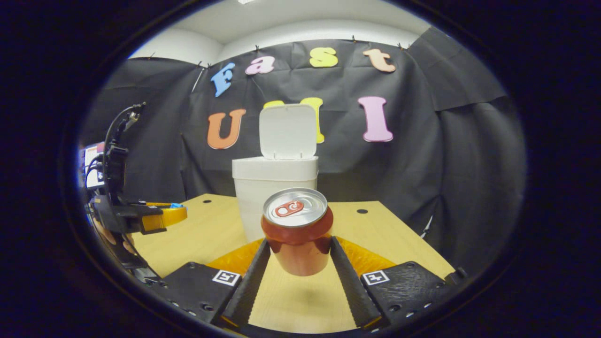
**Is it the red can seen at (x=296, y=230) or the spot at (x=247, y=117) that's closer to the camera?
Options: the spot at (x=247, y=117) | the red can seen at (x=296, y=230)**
the red can seen at (x=296, y=230)

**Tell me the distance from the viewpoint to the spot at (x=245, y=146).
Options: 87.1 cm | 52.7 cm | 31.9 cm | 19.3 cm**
87.1 cm

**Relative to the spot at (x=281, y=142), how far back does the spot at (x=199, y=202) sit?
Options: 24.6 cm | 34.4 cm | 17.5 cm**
24.6 cm

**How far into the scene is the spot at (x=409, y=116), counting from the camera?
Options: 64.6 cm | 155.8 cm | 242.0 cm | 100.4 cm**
64.6 cm

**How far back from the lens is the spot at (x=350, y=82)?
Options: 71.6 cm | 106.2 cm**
71.6 cm

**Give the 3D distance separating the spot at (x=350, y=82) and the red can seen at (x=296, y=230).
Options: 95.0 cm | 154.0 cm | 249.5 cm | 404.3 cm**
95.0 cm

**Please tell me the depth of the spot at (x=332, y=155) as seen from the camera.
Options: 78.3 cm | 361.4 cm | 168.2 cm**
78.3 cm

